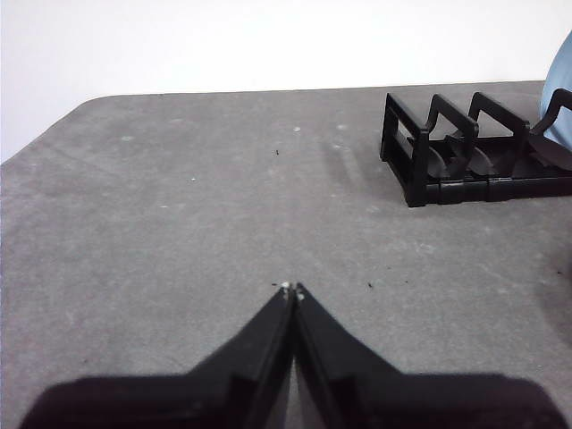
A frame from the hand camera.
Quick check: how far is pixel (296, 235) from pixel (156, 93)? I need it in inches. 20.2
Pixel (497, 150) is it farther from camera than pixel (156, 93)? no
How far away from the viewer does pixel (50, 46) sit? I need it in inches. 27.0
